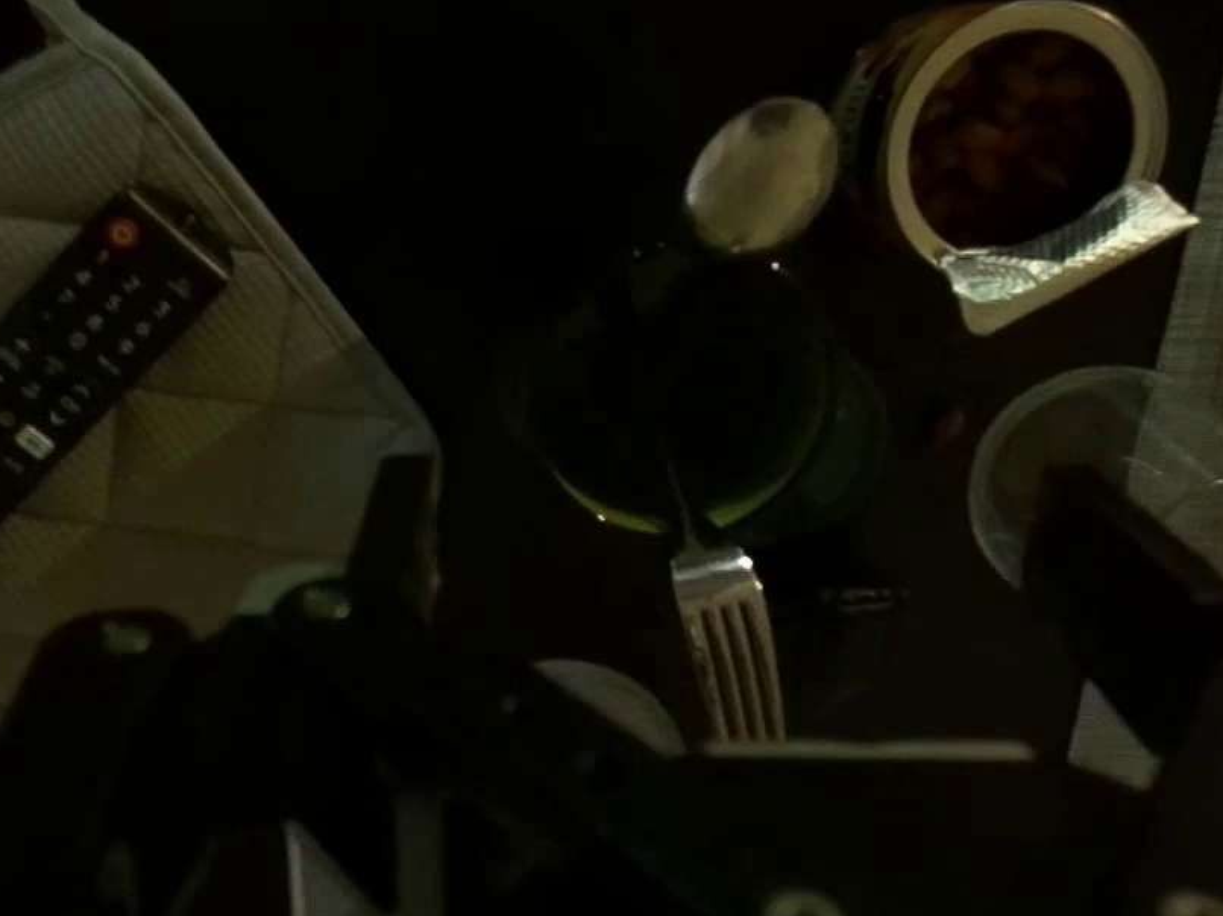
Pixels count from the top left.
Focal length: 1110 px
the can physical width: 9 cm
